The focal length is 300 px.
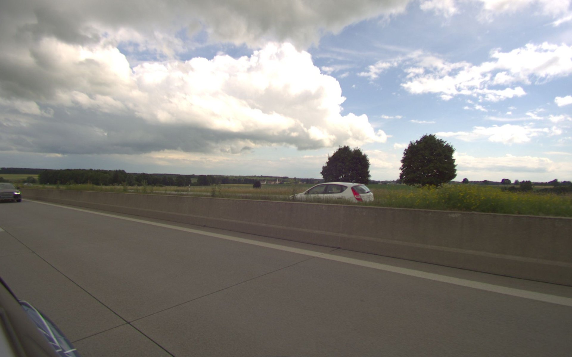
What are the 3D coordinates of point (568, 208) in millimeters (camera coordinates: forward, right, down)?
(4867, 4707, 503)

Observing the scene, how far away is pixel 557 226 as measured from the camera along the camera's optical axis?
4.21 m

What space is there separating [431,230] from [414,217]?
1.14 ft

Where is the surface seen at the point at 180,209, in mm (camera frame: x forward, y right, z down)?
(10749, -3668, 1144)

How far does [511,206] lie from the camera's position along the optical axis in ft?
16.3

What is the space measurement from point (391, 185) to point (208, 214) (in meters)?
6.59

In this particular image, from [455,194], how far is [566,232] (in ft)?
6.13

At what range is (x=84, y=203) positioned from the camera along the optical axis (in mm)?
17754

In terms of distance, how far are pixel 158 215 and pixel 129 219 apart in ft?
4.22

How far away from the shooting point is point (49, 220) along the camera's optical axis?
1205 cm

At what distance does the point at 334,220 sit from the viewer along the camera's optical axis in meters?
6.58

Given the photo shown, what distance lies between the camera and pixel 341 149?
4271 cm

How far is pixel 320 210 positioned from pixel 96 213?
488 inches

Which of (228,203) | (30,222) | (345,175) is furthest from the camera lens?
(345,175)

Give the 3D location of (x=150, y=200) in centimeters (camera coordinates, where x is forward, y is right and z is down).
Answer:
(1240, -548, 92)

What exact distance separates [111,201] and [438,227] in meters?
15.1

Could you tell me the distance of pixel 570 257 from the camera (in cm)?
407

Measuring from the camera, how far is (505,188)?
5.30 m

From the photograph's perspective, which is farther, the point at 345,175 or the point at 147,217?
the point at 345,175

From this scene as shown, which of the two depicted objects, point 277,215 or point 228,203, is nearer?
point 277,215

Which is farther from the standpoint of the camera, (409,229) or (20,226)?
(20,226)

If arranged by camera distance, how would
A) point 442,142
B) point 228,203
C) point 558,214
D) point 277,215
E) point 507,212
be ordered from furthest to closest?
1. point 442,142
2. point 228,203
3. point 277,215
4. point 507,212
5. point 558,214

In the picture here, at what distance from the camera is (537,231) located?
4326 millimetres
